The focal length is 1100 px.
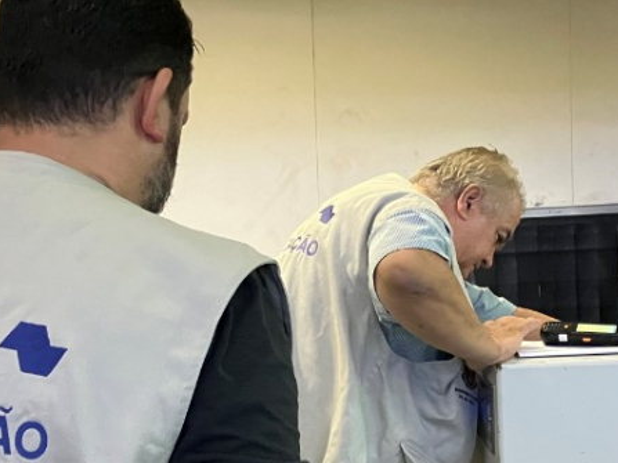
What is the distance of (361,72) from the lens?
5476 mm

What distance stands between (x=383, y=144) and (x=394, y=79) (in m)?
0.33

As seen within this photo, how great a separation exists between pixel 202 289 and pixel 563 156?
484 centimetres

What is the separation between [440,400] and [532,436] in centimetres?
19

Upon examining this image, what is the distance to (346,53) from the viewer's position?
5.47 meters

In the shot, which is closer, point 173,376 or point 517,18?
point 173,376

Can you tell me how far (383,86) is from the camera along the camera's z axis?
548 centimetres

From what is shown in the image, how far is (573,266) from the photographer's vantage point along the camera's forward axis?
5496 mm

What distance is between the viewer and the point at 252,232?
5.52 meters

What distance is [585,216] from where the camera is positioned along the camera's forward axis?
18.0 ft

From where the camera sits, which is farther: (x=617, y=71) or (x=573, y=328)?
(x=617, y=71)

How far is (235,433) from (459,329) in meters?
0.94

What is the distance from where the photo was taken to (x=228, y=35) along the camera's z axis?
5456 millimetres

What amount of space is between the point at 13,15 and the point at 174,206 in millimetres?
4545

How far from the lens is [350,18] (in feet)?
17.9

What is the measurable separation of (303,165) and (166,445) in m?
4.66

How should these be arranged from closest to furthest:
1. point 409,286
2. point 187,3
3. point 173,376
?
point 173,376
point 409,286
point 187,3

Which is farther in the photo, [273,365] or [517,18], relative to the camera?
[517,18]

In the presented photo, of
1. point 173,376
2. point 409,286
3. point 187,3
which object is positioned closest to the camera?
point 173,376

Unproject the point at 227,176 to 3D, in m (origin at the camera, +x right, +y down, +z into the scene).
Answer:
(-0.40, -0.27, 5.50)

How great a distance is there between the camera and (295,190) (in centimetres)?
550

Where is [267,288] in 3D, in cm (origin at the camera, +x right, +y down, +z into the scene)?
(-3, 5, 92)

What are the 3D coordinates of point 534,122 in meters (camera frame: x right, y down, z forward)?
(1.14, -0.55, 5.49)
